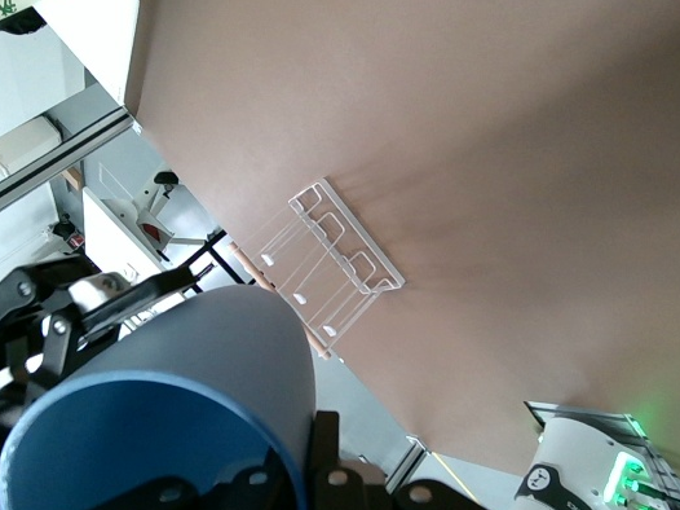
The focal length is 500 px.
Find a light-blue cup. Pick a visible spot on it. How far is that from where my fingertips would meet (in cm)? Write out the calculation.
Where the fingertips would meet: pixel (312, 440), depth ~ 16.4 cm
Light-blue cup: pixel (206, 388), depth ~ 11.1 cm
Forward = object depth - fingertip depth = 11.1 - 16.4 = -5.3 cm
Right of the fingertips ~ -2.0 cm
Down from the fingertips ~ -3.1 cm
Total distance = sqrt(forward**2 + right**2 + down**2) = sqrt((-5.3)**2 + (-2.0)**2 + (-3.1)**2) = 6.5 cm
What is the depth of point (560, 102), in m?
0.461
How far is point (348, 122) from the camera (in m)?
0.679
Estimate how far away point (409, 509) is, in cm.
10.5
